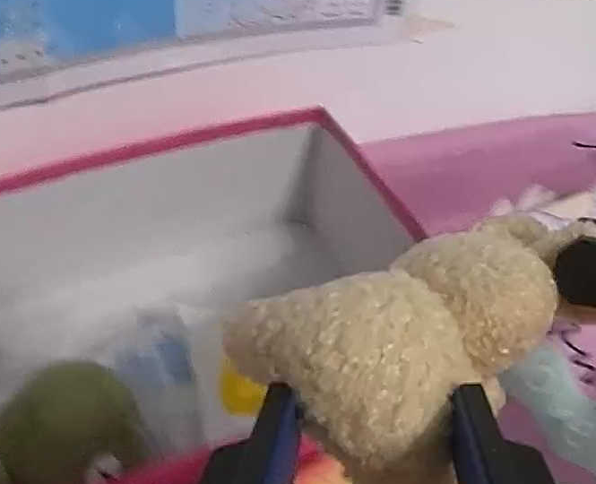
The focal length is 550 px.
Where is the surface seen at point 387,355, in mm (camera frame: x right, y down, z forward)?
(18, 23, 108)

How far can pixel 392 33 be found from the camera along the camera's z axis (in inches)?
13.66

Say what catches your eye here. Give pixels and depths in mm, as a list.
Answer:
- cream fuzzy plush toy (396, 346): 110 mm
- green plush (56, 427): 180 mm

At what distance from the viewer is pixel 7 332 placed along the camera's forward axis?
0.300 meters

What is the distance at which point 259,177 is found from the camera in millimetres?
337

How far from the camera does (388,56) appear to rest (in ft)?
1.176

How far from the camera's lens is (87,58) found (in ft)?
0.897

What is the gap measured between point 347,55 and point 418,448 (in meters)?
0.292

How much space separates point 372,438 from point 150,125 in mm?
262

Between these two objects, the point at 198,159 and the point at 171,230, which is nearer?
the point at 198,159

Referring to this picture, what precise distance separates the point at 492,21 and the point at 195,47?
22.1 cm

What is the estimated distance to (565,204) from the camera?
44.6 cm

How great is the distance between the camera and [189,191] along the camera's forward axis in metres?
0.321

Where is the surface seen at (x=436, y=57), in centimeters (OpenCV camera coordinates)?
(9.7, -13.4, 37.5)

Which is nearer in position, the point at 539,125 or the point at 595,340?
the point at 595,340

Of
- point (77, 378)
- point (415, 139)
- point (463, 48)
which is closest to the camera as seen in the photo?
point (77, 378)

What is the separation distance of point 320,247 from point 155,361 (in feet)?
0.491

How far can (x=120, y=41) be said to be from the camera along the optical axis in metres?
0.276
